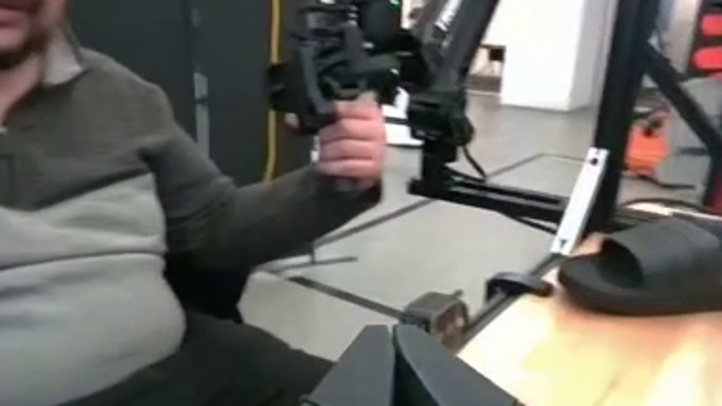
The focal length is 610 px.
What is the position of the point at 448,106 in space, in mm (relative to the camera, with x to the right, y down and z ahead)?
(118, -130, 851)

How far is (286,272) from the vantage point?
2556 mm

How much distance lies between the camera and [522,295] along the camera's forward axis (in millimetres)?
608

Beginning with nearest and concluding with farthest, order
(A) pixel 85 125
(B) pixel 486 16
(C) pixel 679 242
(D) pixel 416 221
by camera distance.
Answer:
1. (C) pixel 679 242
2. (A) pixel 85 125
3. (B) pixel 486 16
4. (D) pixel 416 221

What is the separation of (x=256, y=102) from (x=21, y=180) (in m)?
1.763

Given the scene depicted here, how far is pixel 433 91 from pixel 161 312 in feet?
1.494

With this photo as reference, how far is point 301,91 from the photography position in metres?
0.687

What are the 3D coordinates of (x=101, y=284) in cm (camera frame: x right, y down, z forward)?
(-28.6, 8.9, 65.0)

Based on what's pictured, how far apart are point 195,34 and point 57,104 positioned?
1.536 metres

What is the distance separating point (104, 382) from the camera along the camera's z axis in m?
0.636

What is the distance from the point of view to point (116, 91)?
0.744m

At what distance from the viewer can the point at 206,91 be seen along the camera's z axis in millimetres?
2189

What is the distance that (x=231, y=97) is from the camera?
2.262 metres

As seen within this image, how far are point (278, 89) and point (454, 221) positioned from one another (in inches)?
103.42

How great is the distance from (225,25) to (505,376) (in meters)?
1.973

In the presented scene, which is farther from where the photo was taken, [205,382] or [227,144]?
[227,144]

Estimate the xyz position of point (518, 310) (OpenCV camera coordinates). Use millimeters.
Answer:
(146, 101, 572)

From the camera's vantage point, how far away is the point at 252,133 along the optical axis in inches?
92.72

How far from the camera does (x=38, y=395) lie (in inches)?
23.06

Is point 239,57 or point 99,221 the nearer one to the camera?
point 99,221

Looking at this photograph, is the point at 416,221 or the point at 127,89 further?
the point at 416,221

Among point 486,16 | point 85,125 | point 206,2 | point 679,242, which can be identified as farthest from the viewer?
point 206,2

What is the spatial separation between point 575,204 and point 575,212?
0.011 metres
